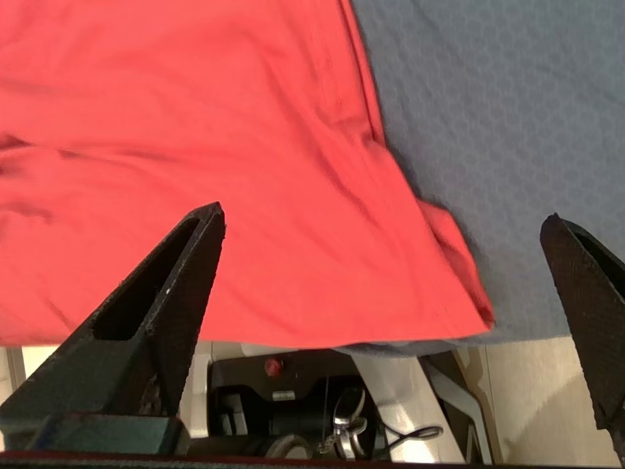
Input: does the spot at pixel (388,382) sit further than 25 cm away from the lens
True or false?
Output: true
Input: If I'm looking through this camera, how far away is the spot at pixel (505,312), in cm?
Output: 23.6 cm.
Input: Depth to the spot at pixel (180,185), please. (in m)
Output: 0.283 m, roughly.
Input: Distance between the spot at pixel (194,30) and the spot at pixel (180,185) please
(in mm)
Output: Around 95 mm, point to point.
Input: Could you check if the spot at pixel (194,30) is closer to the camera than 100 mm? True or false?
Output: false
